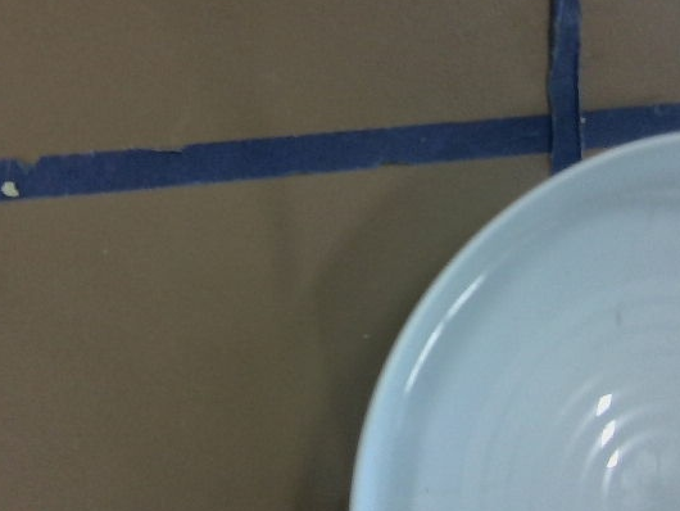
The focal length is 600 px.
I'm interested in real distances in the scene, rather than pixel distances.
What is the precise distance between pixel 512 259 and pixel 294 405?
7.0 centimetres

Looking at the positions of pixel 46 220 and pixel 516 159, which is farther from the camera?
pixel 516 159

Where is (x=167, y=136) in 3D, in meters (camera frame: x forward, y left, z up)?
(0.148, 0.043, 0.030)

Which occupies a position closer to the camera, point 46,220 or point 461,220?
point 46,220

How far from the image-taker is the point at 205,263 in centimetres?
15.3

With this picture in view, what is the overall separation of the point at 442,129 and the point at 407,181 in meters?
0.02

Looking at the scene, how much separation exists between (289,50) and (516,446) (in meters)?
0.12

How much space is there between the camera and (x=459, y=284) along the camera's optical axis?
0.520 ft

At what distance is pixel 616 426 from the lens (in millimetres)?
167

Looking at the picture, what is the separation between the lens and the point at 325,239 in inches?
6.27

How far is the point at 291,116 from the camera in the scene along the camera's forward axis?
0.507 ft

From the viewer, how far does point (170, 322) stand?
0.15 metres

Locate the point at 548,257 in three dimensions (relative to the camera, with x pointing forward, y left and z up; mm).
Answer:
(160, -55, 0)

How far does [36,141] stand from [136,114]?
0.03m

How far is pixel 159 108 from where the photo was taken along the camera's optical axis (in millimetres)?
147

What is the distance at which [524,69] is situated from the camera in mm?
164

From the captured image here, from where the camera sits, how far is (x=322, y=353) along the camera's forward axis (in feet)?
0.53

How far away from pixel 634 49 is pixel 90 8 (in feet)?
0.47

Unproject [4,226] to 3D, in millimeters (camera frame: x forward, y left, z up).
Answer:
(142, 82, 7)

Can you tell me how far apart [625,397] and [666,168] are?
0.06 metres
